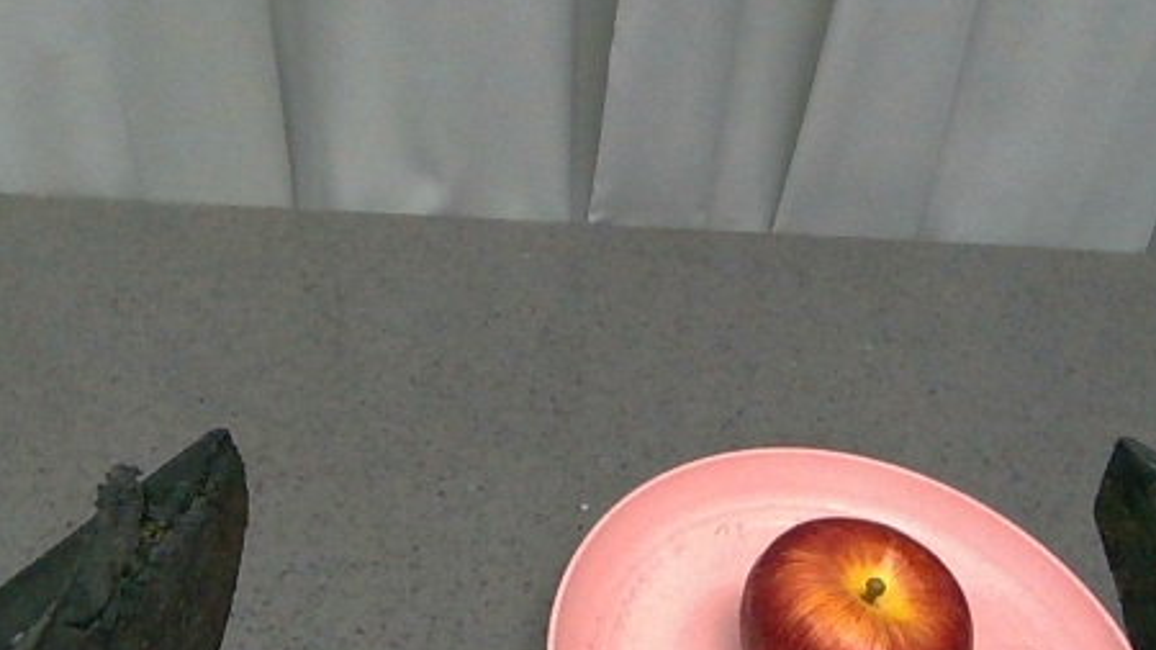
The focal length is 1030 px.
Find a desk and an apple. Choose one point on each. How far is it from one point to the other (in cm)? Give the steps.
Desk: at (363, 399), depth ≈ 53.0 cm
Apple: at (854, 635), depth ≈ 33.6 cm
Difference across the image ≈ 20.7 cm
Depth difference = 53.0 - 33.6 = 19.4 cm
Distance = sqrt(difference across the image^2 + depth difference^2) = sqrt(20.7^2 + 19.4^2) = 28.4 cm
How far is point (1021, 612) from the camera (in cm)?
42.6
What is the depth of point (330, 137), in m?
0.669
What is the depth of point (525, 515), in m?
0.470
